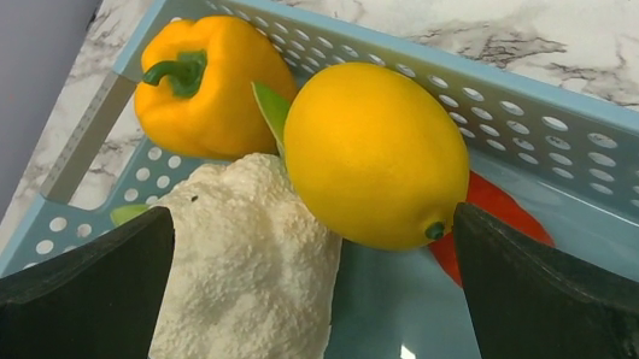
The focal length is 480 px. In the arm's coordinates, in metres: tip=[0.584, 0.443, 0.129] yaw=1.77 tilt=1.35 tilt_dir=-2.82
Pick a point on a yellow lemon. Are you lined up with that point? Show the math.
Yellow lemon: at (377, 163)
Where the gripper would land if lowered vertically: (344, 233)
Offset right in the image ≈ 0.021 m
Offset up in the image ≈ 0.015 m
Image right, in the arm's axes = (cos(yaw), sin(yaw)) = (cos(1.77), sin(1.77)) = (-0.198, 0.980)
Image up, in the arm's axes = (-sin(yaw), cos(yaw)) = (-0.980, -0.198)
Move = offset right × image right + offset up × image up = 0.021 × (-0.198, 0.980) + 0.015 × (-0.980, -0.198) = (-0.019, 0.018) m
Goal = tip + move = (0.584, 0.443) + (-0.019, 0.018) = (0.565, 0.461) m
Distance to move = √((-0.019)² + 0.018²) = 0.026 m
Lined up (within 0.02 m)? 0.026 ≥ 0.02, so no
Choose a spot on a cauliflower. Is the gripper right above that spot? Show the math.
Cauliflower: at (244, 323)
Where the gripper would land if lowered vertically: (344, 233)
Offset right in the image ≈ -0.048 m
Offset up in the image ≈ -0.027 m
Image right, in the arm's axes = (cos(yaw), sin(yaw)) = (cos(1.77), sin(1.77)) = (-0.198, 0.980)
Image up, in the arm's axes = (-sin(yaw), cos(yaw)) = (-0.980, -0.198)
Move = offset right × image right + offset up × image up = -0.048 × (-0.198, 0.980) + (-0.027) × (-0.980, -0.198) = (0.036, -0.042) m
Goal = tip + move = (0.584, 0.443) + (0.036, -0.042) = (0.620, 0.401) m
Distance to move = √(0.036² + (-0.042)²) = 0.055 m
Lined up (within 0.02 m)? 0.055 ≥ 0.02, so no
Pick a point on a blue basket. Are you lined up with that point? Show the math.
Blue basket: at (615, 181)
Where the gripper would land if lowered vertically: (344, 233)
Offset right in the image ≈ 0.088 m
Offset up in the image ≈ 0.015 m
Image right, in the arm's axes = (cos(yaw), sin(yaw)) = (cos(1.77), sin(1.77)) = (-0.198, 0.980)
Image up, in the arm's axes = (-sin(yaw), cos(yaw)) = (-0.980, -0.198)
Move = offset right × image right + offset up × image up = 0.088 × (-0.198, 0.980) + 0.015 × (-0.980, -0.198) = (-0.032, 0.083) m
Goal = tip + move = (0.584, 0.443) + (-0.032, 0.083) = (0.552, 0.526) m
Distance to move = √((-0.032)² + 0.083²) = 0.089 m
Lined up (within 0.02 m)? 0.089 ≥ 0.02, so no
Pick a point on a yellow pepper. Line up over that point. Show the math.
Yellow pepper: at (198, 110)
Where the gripper would land if lowered vertically: (344, 233)
Offset right in the image ≈ -0.074 m
Offset up in the image ≈ 0.070 m
Image right, in the arm's axes = (cos(yaw), sin(yaw)) = (cos(1.77), sin(1.77)) = (-0.198, 0.980)
Image up, in the arm's axes = (-sin(yaw), cos(yaw)) = (-0.980, -0.198)
Move = offset right × image right + offset up × image up = -0.074 × (-0.198, 0.980) + 0.070 × (-0.980, -0.198) = (-0.054, -0.086) m
Goal = tip + move = (0.584, 0.443) + (-0.054, -0.086) = (0.530, 0.357) m
Distance to move = √((-0.054)² + (-0.086)²) = 0.102 m
Lined up before moving (within 0.02 m)? 0.102 ≥ 0.02, so no
